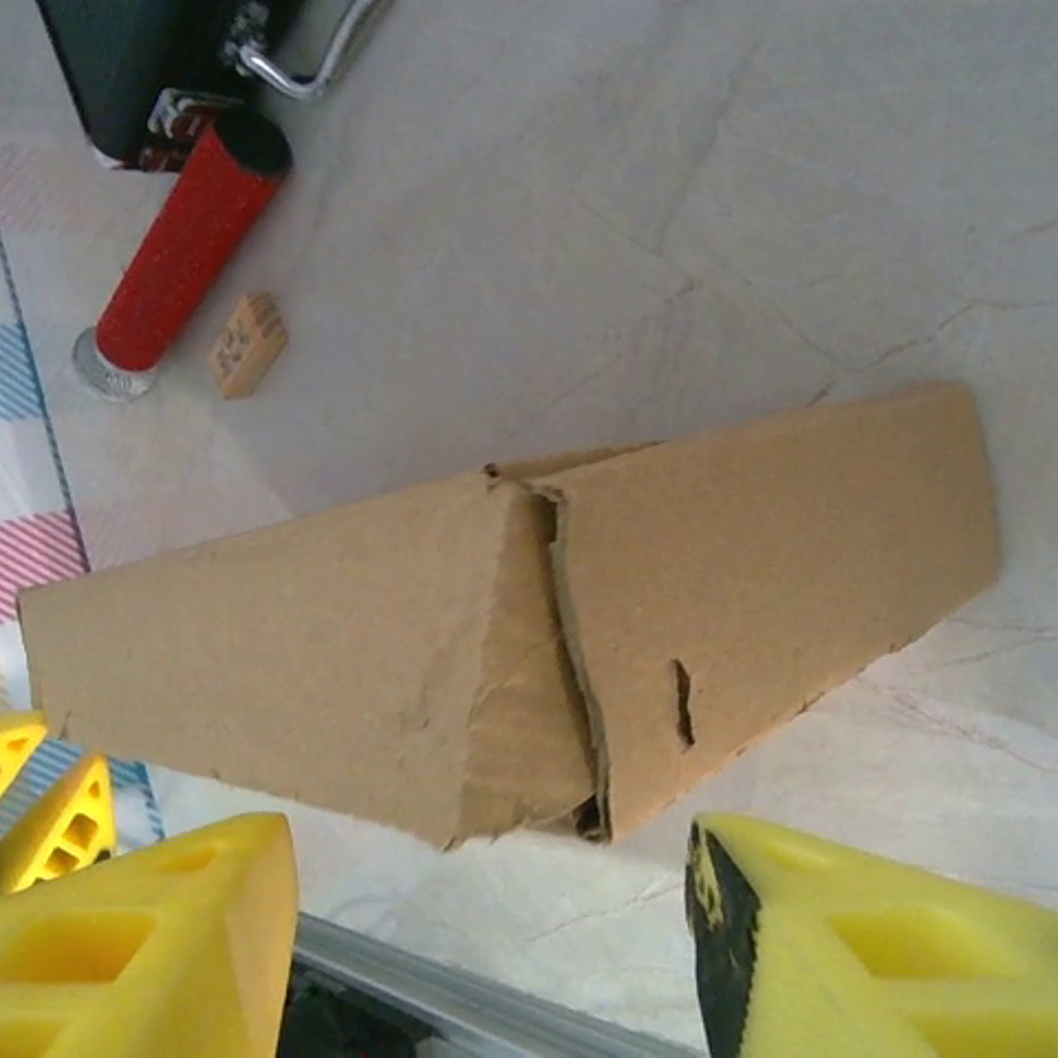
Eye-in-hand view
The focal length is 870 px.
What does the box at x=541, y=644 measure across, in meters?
0.049 meters

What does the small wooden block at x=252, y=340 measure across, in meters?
0.033 meters

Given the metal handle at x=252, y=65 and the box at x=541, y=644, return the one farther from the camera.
The metal handle

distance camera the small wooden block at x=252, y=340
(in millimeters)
440 millimeters

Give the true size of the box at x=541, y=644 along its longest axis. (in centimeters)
25.7 centimeters

